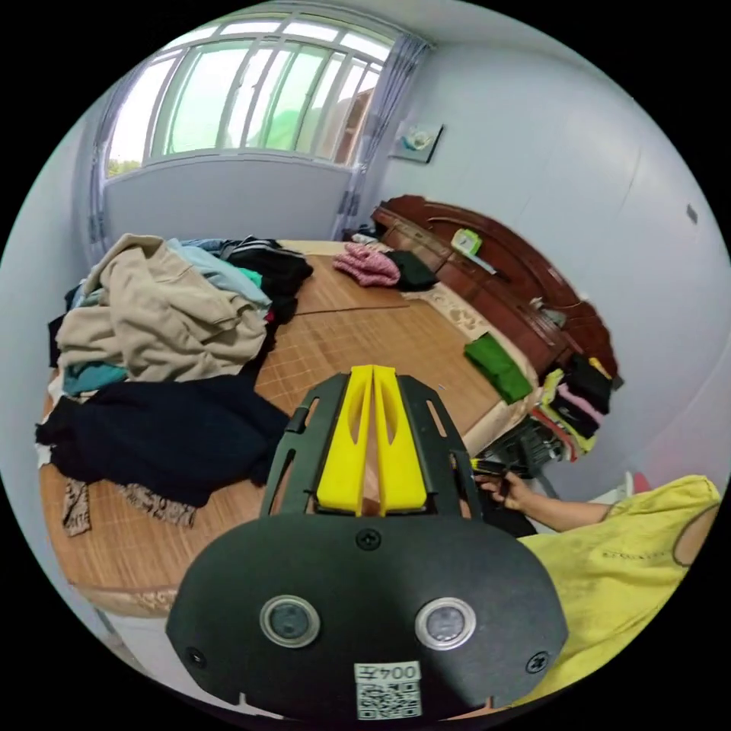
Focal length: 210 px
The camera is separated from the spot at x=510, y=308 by 1.38 meters.
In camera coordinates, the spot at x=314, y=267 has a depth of 1.44 meters.
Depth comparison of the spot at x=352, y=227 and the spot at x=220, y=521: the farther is the spot at x=352, y=227.
